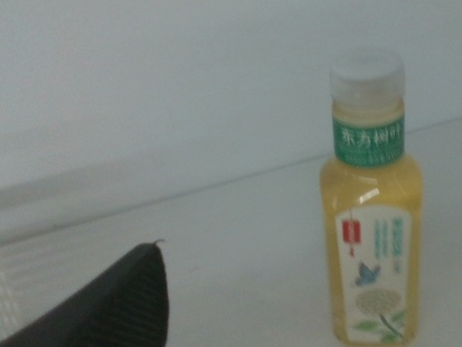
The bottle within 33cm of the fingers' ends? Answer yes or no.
yes

